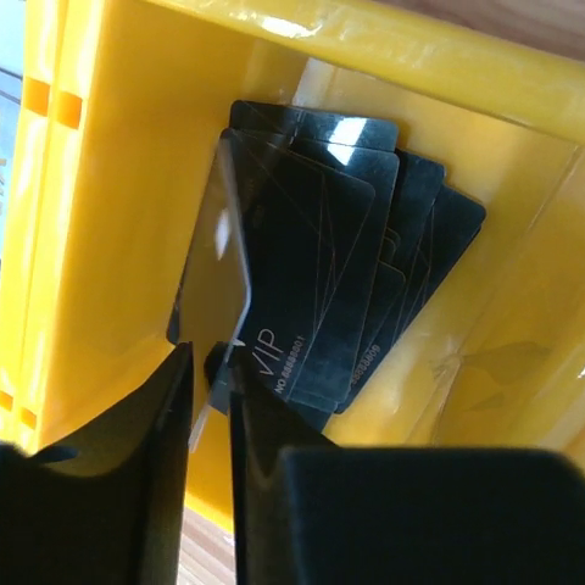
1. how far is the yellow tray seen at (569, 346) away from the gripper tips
3.5 in.
